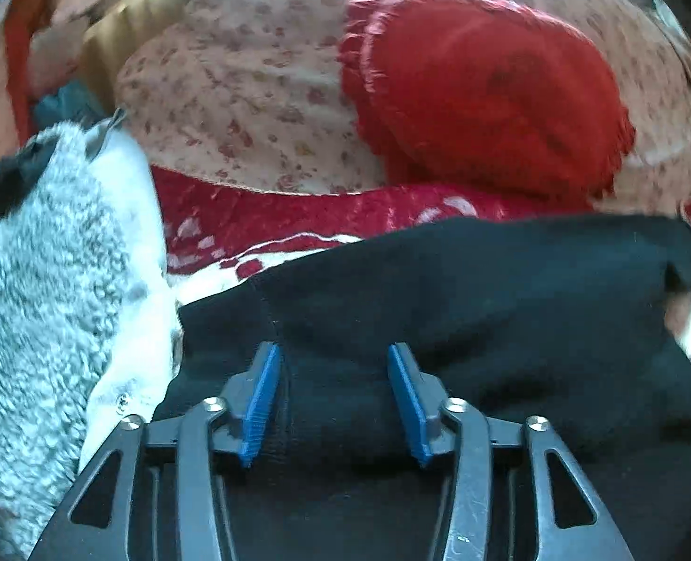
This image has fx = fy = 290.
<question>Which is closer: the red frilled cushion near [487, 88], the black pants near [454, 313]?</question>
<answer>the black pants</answer>
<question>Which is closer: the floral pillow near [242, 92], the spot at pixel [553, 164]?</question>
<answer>the spot at pixel [553, 164]</answer>
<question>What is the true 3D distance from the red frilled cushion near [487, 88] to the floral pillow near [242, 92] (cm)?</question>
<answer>34.0 cm</answer>
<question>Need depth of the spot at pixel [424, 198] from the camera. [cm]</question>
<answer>24.9 cm</answer>
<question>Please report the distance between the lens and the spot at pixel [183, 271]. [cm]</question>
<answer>22.0 cm</answer>
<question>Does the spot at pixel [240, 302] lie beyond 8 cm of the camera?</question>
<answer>yep</answer>
